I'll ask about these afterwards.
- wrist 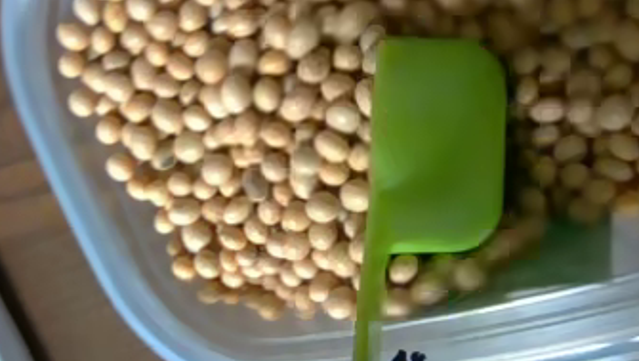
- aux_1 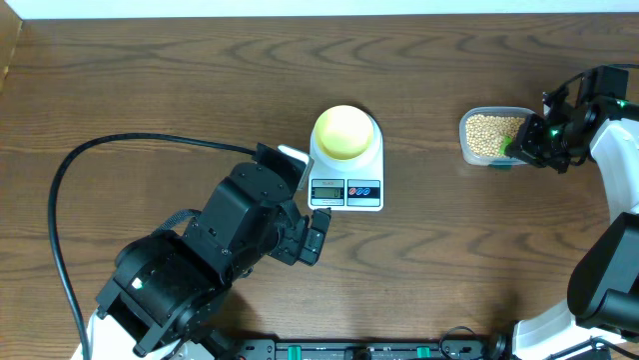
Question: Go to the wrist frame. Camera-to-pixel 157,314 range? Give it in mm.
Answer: 148 millimeters

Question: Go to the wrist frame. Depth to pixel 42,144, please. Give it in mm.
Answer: 146 millimeters

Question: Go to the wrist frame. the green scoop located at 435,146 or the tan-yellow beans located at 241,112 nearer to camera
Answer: the green scoop

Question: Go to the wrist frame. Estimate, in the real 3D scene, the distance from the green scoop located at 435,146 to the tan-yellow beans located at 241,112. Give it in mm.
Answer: 46 millimeters

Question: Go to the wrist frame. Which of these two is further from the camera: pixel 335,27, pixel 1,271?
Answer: pixel 1,271

